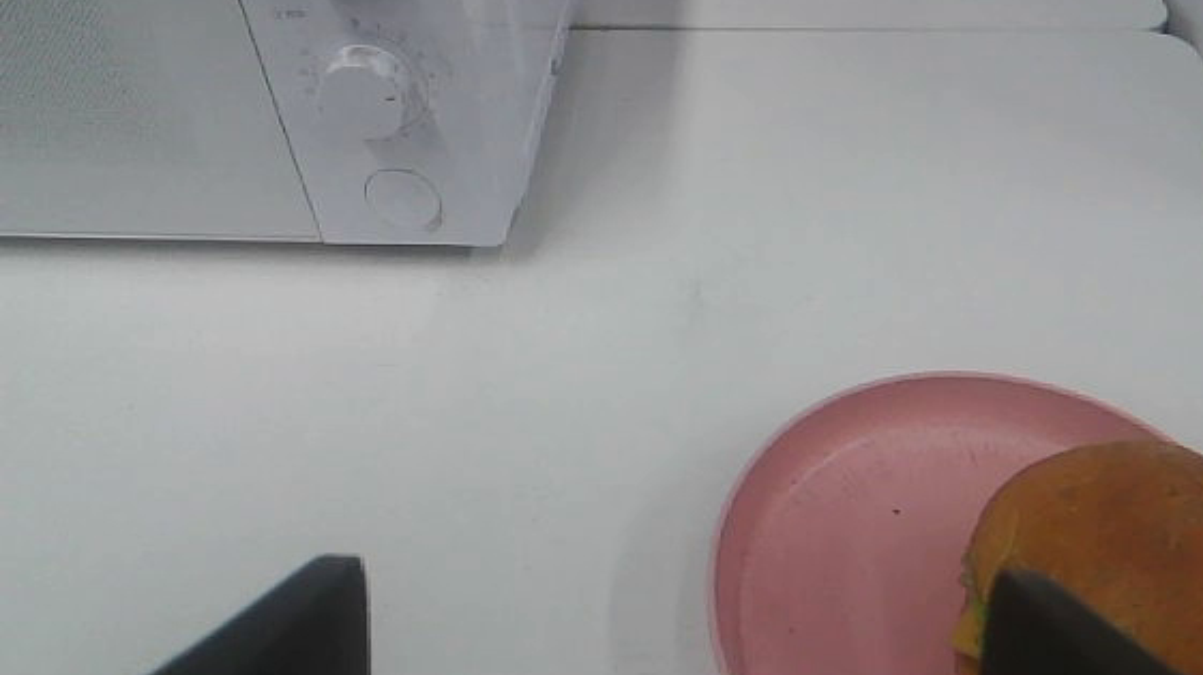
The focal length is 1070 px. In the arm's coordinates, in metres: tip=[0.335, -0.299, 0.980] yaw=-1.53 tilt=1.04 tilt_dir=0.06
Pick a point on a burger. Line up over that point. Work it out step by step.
Burger: at (1167, 581)
Going straight down, the gripper lands: below the image
Gap right in the image ≈ 0.130 m
Gap up in the image ≈ 0.085 m
Image right, in the arm's axes = (cos(yaw), sin(yaw)) = (cos(-1.53), sin(-1.53)) = (0.041, -0.999)
Image up, in the arm's axes = (-sin(yaw), cos(yaw)) = (0.999, 0.041)
Move = gap right × image right + gap up × image up = 0.130 × (0.041, -0.999) + 0.085 × (0.999, 0.041) = (0.090, -0.126) m
Target = tip + move = (0.335, -0.299) + (0.090, -0.126) = (0.425, -0.425) m
Distance to move = √(0.090² + (-0.126)²) = 0.155 m
Lined up to begin with (within 0.02 m)? 0.155 ≥ 0.02, so no
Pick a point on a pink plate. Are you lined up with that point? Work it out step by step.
Pink plate: at (856, 590)
Going straight down, the gripper lands: below the image
Gap right in the image ≈ 0.064 m
Gap up in the image ≈ 0.135 m
Image right, in the arm's axes = (cos(yaw), sin(yaw)) = (cos(-1.53), sin(-1.53)) = (0.041, -0.999)
Image up, in the arm's axes = (-sin(yaw), cos(yaw)) = (0.999, 0.041)
Move = gap right × image right + gap up × image up = 0.064 × (0.041, -0.999) + 0.135 × (0.999, 0.041) = (0.137, -0.058) m
Target = tip + move = (0.335, -0.299) + (0.137, -0.058) = (0.472, -0.357) m
Distance to move = √(0.137² + (-0.058)²) = 0.149 m
Lined up (within 0.02 m)? 0.149 ≥ 0.02, so no
